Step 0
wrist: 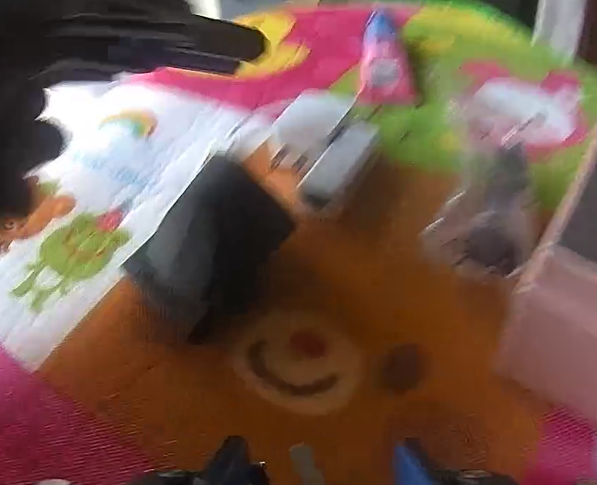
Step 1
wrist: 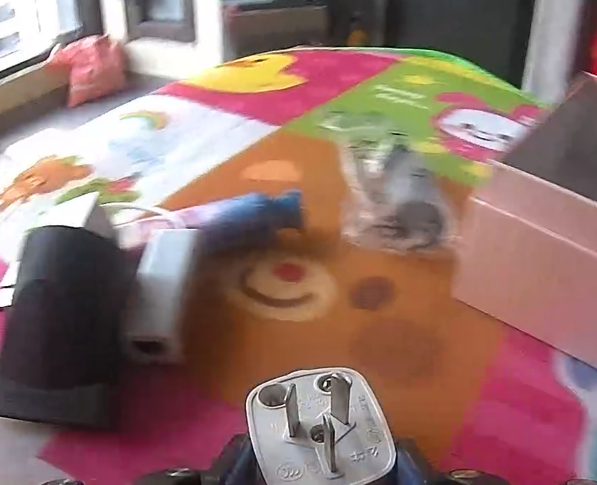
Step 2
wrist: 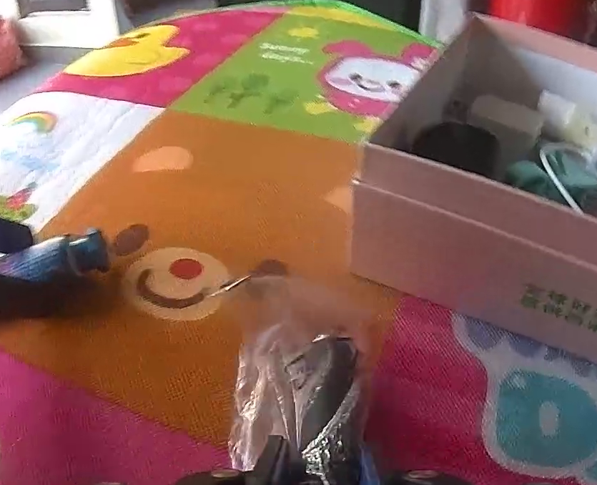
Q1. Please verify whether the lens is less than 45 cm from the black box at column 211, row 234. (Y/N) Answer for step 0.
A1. Y

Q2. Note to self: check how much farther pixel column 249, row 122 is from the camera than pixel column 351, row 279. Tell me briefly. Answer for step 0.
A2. That's about 9.5 cm.

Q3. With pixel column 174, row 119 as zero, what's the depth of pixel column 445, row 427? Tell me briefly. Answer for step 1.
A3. -20.9 cm, approximately.

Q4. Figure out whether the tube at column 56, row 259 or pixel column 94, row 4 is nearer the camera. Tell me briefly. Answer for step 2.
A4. Looks like the tube at column 56, row 259.

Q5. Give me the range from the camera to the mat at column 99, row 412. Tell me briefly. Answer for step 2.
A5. Somewhere near 19.1 cm.

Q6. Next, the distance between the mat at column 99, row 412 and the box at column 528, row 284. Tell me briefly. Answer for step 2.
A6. approx 17.5 cm

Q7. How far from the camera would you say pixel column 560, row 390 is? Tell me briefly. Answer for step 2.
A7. The camera is 19.3 cm from pixel column 560, row 390.

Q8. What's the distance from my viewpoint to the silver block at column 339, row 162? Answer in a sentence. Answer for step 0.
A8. The camera is 24.1 cm from the silver block at column 339, row 162.

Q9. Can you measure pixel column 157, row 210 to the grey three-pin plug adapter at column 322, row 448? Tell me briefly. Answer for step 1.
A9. About 19.9 cm, straight-line.

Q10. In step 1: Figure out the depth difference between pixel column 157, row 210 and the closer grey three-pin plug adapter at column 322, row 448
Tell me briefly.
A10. Something like 16.8 cm.

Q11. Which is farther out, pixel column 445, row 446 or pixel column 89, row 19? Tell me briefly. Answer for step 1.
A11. My answer is pixel column 89, row 19.

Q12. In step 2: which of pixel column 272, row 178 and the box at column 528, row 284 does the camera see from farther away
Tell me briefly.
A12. Pixel column 272, row 178 sits farther back.

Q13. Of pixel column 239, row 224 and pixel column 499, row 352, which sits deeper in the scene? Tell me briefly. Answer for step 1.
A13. Pixel column 239, row 224 is more distant.

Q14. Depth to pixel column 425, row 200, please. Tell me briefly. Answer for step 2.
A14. I'd say 19.5 cm.

